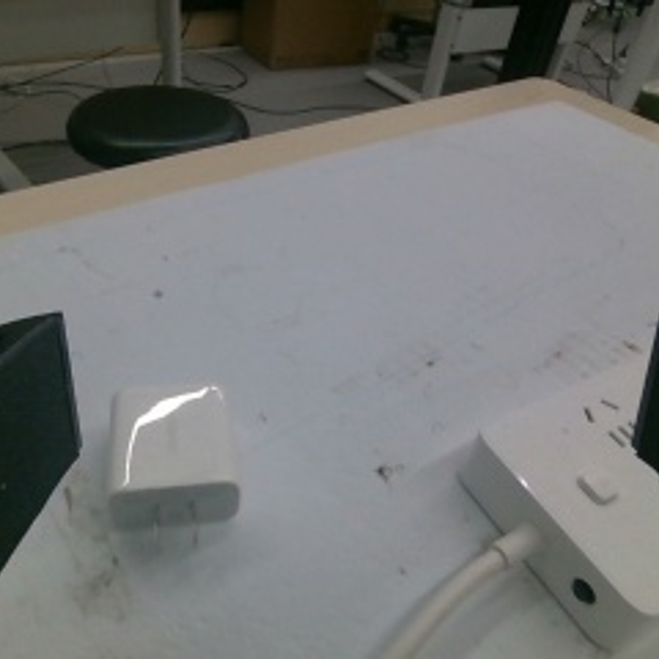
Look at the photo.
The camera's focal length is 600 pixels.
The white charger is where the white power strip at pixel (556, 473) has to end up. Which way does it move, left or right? left
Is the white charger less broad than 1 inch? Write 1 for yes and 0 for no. 0
